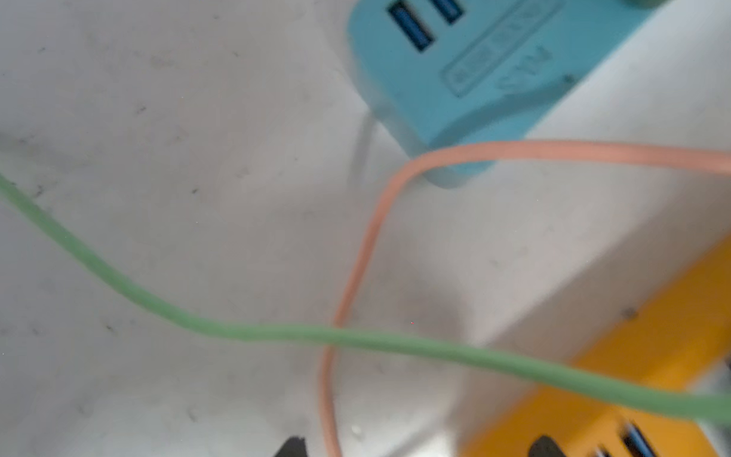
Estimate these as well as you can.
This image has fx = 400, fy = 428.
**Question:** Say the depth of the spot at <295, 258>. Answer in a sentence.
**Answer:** The image puts the spot at <295, 258> at a depth of 127 millimeters.

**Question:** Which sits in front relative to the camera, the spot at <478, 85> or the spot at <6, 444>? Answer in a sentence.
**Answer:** Of the spot at <478, 85> and the spot at <6, 444>, the one in front from the camera's view is the spot at <478, 85>.

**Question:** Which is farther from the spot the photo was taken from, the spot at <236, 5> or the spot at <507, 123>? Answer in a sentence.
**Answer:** From the camera's viewpoint, the farther of the spot at <236, 5> and the spot at <507, 123> is the spot at <236, 5>.

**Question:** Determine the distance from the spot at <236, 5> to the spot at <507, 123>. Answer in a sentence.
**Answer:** From the spot at <236, 5> to the spot at <507, 123> it is 89 millimeters.

